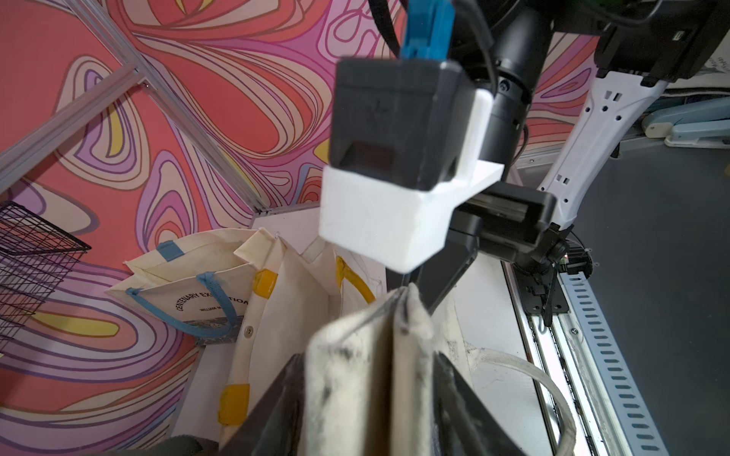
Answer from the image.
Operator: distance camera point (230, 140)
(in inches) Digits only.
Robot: 28.7
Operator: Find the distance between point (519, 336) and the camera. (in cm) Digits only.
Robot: 45.6
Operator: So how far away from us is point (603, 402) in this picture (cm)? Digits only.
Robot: 37.7
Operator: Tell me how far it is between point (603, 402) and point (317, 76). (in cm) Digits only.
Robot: 75.2
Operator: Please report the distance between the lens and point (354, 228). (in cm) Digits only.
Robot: 7.7
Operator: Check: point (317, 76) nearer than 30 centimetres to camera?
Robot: no
